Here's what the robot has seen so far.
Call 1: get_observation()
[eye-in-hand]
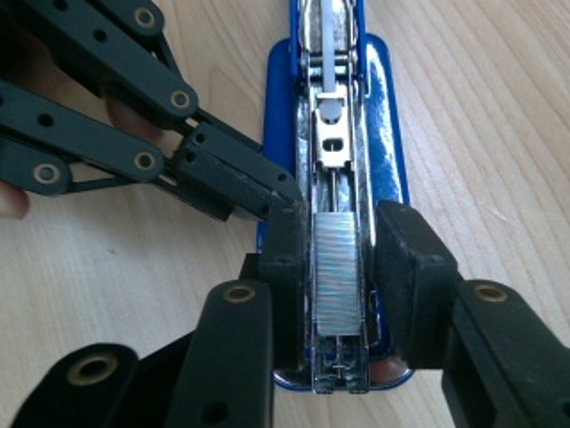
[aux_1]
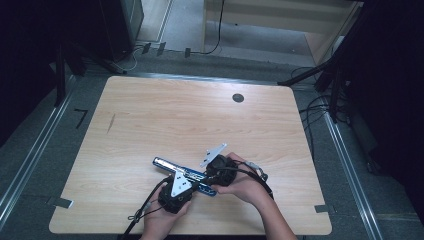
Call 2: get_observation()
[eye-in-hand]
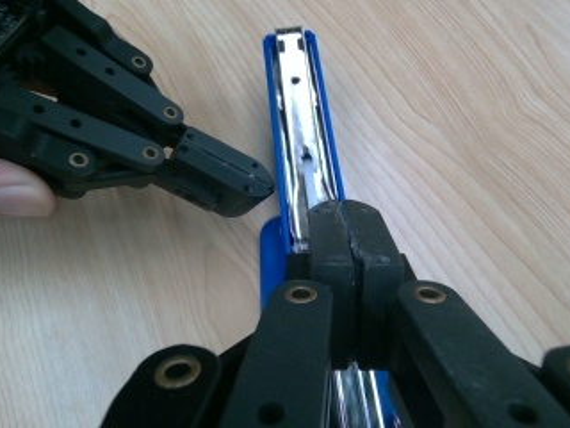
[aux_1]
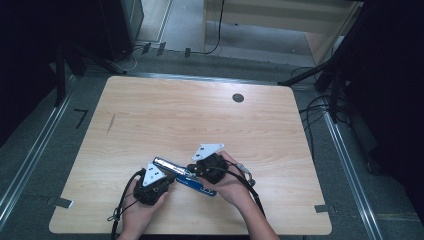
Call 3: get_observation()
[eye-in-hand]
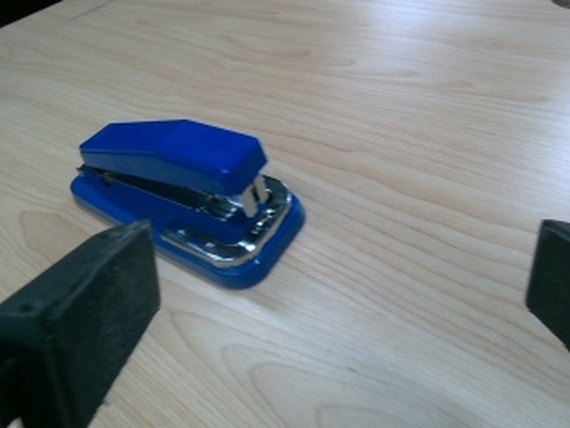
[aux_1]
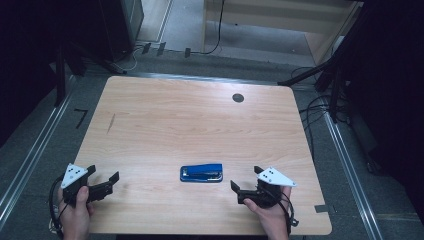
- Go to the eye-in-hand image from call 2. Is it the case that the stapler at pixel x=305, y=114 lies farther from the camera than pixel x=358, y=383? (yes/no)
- yes
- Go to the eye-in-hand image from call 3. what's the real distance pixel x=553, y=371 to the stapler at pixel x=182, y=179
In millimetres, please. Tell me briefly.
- The estimated distance from the stapler at pixel x=182, y=179 to pixel x=553, y=371 is 156 mm.
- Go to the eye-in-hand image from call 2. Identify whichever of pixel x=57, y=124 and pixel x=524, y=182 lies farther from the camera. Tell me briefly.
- Comparing how far pixel x=57, y=124 and pixel x=524, y=182 are from the camera, the farther is pixel x=524, y=182.
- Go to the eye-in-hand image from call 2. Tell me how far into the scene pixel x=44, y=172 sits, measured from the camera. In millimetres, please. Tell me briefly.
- Along the camera's viewing axis, pixel x=44, y=172 is 123 mm out.
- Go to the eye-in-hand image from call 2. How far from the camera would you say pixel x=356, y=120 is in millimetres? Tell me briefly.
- Seen from the camera, pixel x=356, y=120 lies at a depth of 205 mm.
